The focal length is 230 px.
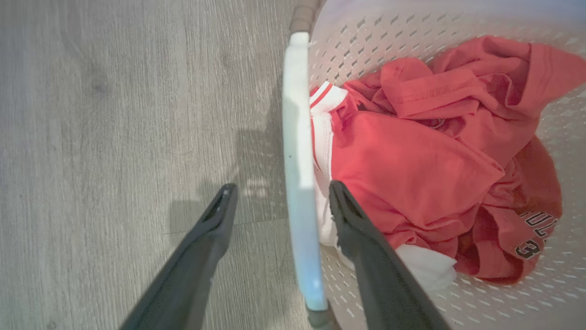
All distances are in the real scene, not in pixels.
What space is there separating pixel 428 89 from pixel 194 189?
23.7 centimetres

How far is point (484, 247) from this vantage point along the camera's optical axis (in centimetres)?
19.7

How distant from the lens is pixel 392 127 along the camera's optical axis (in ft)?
0.648

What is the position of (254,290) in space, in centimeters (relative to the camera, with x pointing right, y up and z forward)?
(-4.0, -12.9, 24.1)

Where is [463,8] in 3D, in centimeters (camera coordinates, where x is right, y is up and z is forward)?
(12.3, 11.3, 16.0)

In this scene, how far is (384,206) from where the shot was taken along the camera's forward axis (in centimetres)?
19.3

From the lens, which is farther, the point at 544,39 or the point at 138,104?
the point at 138,104

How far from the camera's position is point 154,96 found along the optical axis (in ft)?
0.796

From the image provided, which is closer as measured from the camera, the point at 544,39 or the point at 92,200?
the point at 544,39

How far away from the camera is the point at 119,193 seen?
0.233 metres

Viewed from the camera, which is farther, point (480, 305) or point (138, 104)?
point (138, 104)

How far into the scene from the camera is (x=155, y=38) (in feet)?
0.809

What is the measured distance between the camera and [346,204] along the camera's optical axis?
87 millimetres

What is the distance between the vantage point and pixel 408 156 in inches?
7.70

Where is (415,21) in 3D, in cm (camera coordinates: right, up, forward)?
(8.9, 10.5, 16.4)

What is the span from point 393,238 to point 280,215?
111 mm

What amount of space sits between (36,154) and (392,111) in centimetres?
36.0

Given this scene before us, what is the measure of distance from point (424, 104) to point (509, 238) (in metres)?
0.140

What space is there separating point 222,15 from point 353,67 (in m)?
0.169

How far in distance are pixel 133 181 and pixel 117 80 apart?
11.1cm

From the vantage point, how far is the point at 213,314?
0.235 metres
